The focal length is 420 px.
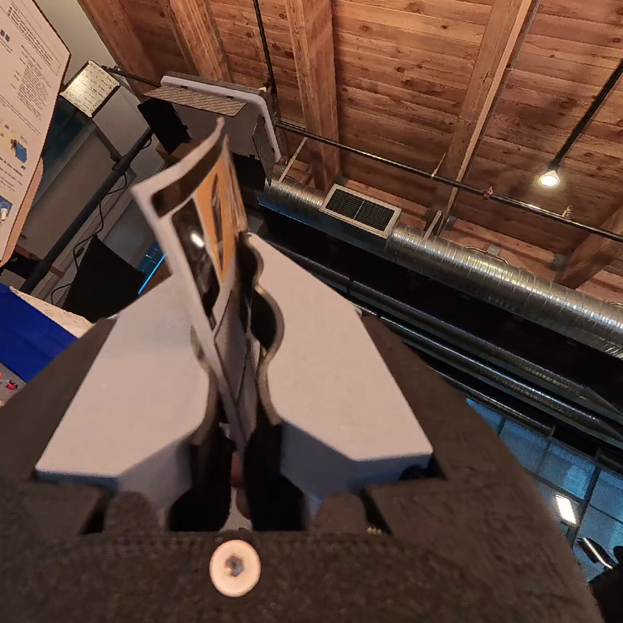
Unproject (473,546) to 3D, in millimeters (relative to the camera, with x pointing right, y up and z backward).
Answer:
(20, -30, -63)

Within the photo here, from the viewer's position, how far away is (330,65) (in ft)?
10.907

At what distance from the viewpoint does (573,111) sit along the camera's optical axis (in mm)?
2949

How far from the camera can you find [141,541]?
5.2cm

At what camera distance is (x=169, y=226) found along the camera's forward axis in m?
0.073

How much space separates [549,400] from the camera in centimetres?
558.0

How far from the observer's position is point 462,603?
5.3 centimetres

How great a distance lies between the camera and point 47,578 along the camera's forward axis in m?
0.047

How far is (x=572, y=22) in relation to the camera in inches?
96.05

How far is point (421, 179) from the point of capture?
4261 millimetres
